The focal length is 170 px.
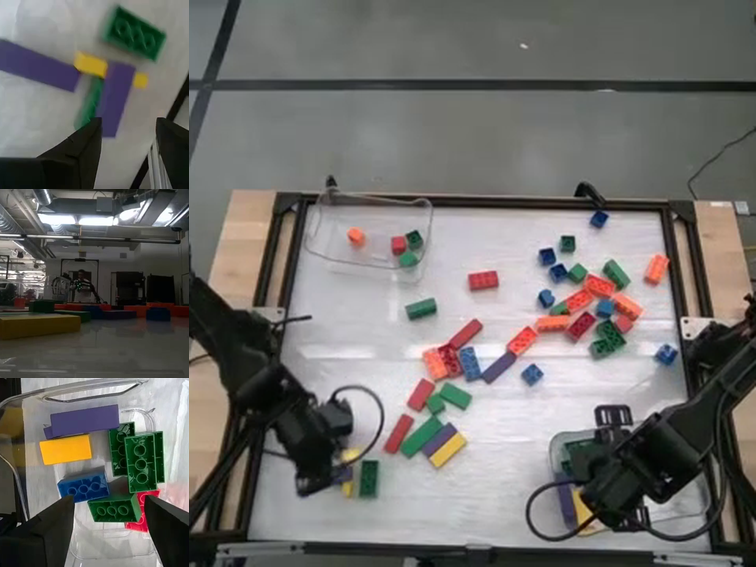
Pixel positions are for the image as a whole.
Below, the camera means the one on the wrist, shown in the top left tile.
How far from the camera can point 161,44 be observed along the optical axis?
0.177 m

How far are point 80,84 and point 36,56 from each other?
57 mm

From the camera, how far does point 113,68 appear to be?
0.160 meters

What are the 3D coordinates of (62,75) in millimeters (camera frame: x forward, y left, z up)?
(162, 29, 17)

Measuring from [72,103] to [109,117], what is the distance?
0.153 ft

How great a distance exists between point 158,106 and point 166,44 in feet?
0.279

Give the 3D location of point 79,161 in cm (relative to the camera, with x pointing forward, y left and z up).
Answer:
(6.1, 0.5, -2.4)

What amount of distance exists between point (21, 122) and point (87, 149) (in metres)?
0.135

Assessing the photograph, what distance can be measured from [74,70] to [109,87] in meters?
0.037

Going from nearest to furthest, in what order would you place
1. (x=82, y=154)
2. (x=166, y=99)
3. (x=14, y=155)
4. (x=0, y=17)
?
(x=82, y=154) < (x=0, y=17) < (x=14, y=155) < (x=166, y=99)

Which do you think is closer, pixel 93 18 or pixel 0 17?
pixel 0 17

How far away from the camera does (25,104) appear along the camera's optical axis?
0.178 metres

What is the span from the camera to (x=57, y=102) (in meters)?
0.188

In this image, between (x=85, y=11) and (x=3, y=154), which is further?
(x=3, y=154)

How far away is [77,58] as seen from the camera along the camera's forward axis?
0.551 ft

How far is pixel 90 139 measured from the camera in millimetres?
76

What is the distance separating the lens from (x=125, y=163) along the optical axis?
0.255 metres

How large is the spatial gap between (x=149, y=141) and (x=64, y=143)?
0.215 meters

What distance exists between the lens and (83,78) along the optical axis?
18.7 cm

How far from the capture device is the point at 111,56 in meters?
0.190

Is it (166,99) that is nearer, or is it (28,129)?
(28,129)

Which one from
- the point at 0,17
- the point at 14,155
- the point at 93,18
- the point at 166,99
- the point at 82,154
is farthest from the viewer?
the point at 166,99

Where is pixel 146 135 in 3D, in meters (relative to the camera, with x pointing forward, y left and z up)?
(0.250, -0.078, -0.062)
